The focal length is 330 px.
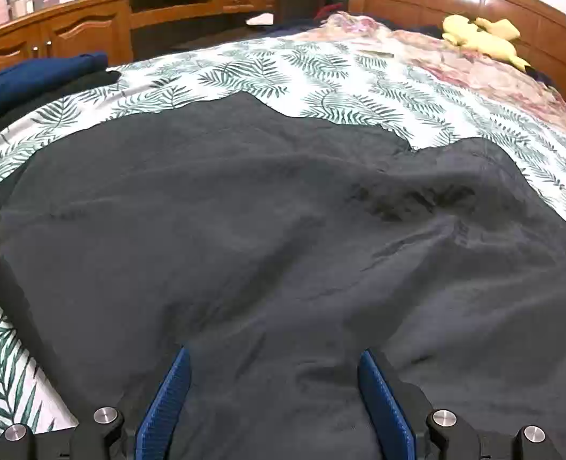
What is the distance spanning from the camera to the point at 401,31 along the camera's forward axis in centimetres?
128.0

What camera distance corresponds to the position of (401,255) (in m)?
0.15

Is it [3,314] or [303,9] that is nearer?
[3,314]

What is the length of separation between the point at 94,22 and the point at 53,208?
118.0cm

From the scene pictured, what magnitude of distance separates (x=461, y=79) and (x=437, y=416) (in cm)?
111.9

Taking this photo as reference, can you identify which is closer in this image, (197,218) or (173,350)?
(173,350)

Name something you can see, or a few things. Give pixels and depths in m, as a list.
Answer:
- wooden desk [69, 30]: 0.812 m

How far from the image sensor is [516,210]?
194 millimetres

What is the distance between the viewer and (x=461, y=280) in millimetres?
151

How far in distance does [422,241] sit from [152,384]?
0.15m

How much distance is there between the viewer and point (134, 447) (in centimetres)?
5.8

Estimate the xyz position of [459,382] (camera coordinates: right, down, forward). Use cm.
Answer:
(7.2, 5.9, 10.7)

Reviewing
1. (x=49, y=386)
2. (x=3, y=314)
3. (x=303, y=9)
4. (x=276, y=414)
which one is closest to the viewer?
(x=276, y=414)

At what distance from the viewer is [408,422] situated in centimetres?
6.7

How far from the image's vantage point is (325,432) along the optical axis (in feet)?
0.29

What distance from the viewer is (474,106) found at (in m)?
0.59

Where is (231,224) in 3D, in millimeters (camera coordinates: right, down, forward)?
(-26, -3, 162)
